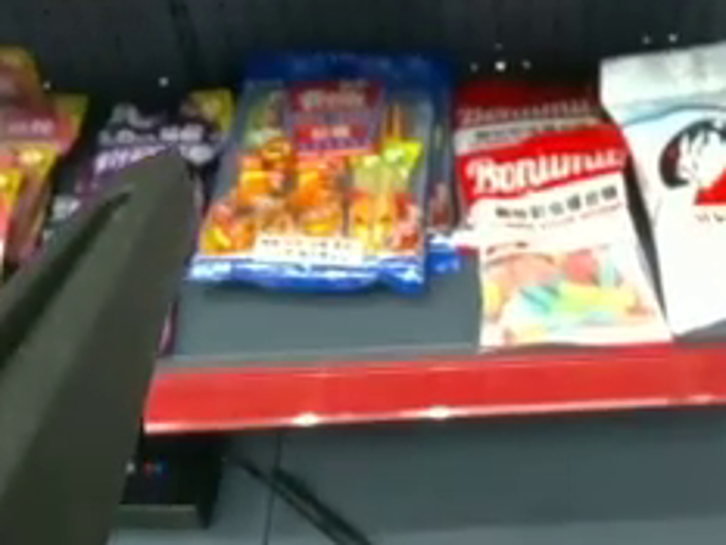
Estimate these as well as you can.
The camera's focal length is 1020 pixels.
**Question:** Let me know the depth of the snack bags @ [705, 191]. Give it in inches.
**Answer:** That's 27.0 in.

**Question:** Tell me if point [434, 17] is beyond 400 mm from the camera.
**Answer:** yep

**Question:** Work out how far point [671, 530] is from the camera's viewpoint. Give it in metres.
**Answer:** Maybe 0.977 m.

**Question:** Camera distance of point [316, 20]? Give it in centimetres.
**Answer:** Roughly 82.8 cm from the viewpoint.

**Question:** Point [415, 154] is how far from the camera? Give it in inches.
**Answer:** It's about 29.8 in away.

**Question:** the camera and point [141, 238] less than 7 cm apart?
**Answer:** nope

